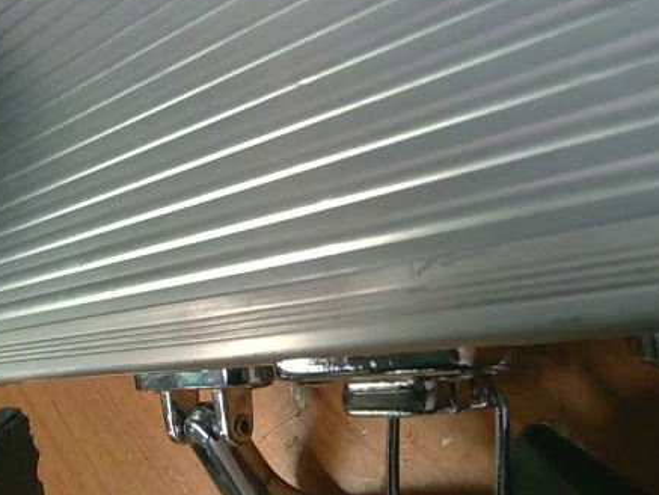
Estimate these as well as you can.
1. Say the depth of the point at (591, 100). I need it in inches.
1.9
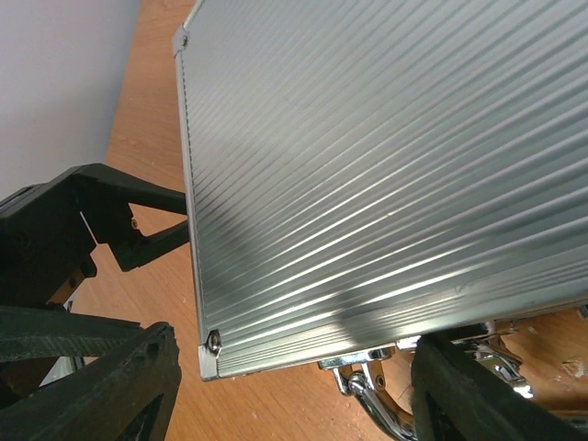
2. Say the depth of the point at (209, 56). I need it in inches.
7.4
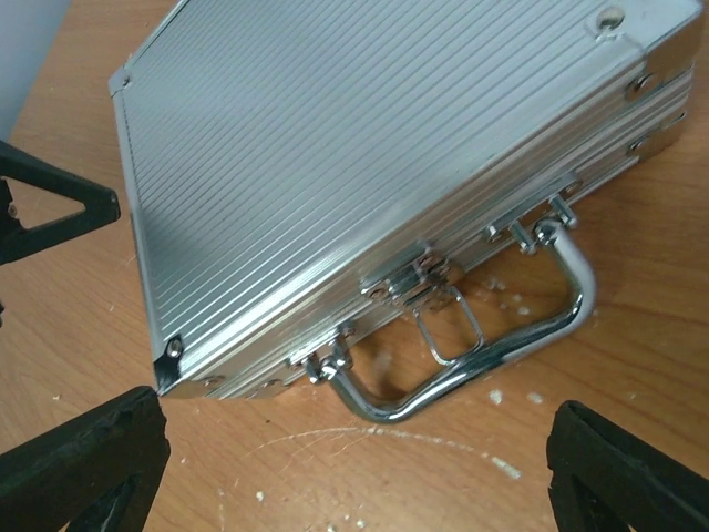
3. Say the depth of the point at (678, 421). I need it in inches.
5.2
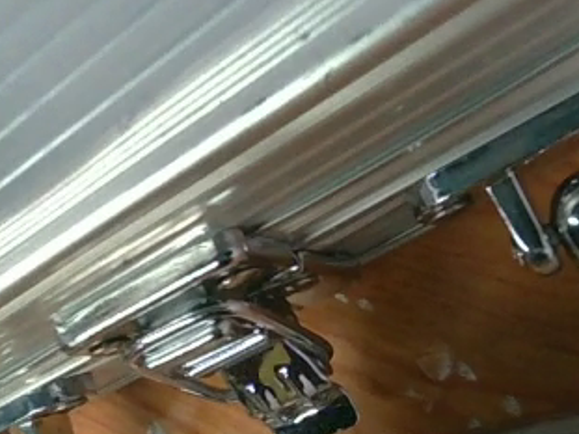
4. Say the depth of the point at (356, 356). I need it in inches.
4.7
